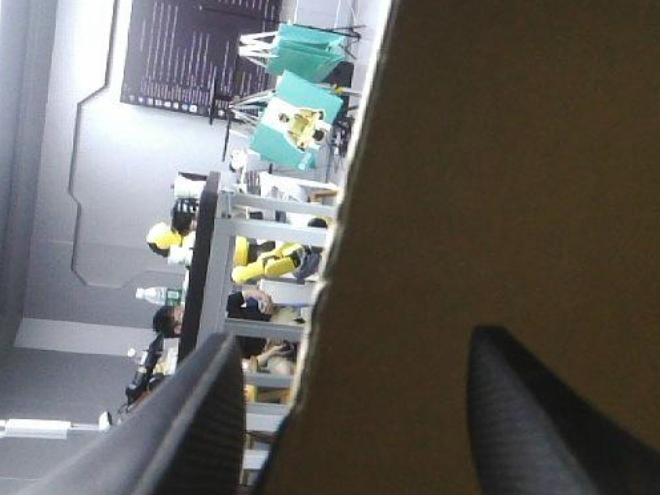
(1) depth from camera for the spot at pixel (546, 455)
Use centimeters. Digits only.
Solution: 8
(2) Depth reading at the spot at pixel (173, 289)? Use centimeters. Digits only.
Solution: 245
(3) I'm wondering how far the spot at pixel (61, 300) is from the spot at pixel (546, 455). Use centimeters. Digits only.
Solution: 654
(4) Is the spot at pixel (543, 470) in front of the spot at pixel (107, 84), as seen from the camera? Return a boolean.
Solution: true
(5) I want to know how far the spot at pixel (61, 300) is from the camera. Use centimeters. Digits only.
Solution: 613
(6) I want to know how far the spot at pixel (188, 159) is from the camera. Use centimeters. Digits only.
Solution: 585
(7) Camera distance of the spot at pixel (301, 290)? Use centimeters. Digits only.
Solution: 452
